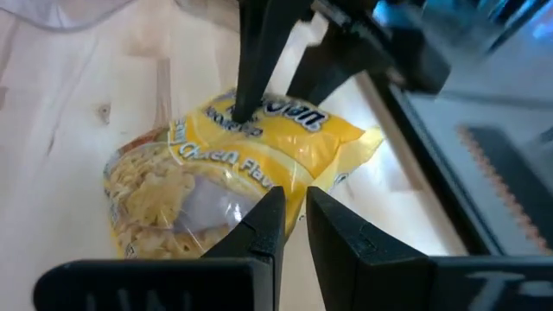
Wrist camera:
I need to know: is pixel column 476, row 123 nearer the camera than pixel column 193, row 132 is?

no

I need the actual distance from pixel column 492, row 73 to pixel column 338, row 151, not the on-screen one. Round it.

Somewhere around 330 centimetres.

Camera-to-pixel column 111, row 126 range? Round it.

21 centimetres from the camera.

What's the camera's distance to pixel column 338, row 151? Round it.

About 12 centimetres.

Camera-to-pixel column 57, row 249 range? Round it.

The camera is 15 centimetres from pixel column 57, row 249.

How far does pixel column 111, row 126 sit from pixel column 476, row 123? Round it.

Roughly 241 centimetres in a straight line.

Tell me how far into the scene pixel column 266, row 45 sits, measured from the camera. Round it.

Approximately 14 centimetres.

